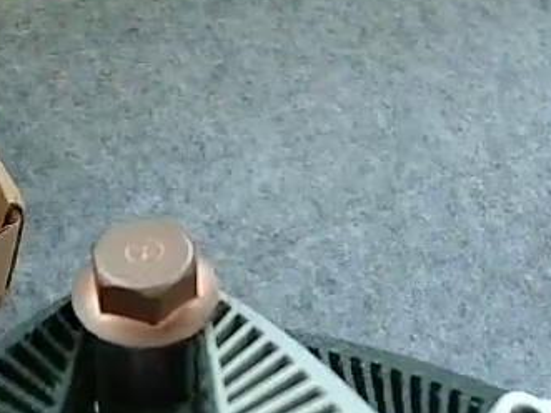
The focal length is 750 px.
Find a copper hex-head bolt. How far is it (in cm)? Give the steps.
Location: (143, 295)
Endpoints: (88, 327), (196, 249)
Span in pixels = sqrt((196 - 88)**2 + (327 - 249)**2) = 133 px
Physical span ~ 2.0 cm
Distance = focal length * physical span / span in pixels = 750 * 2.0 / 133 = 11.3 cm
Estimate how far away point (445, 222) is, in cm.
35.8
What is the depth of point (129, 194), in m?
0.320
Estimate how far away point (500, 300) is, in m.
0.340
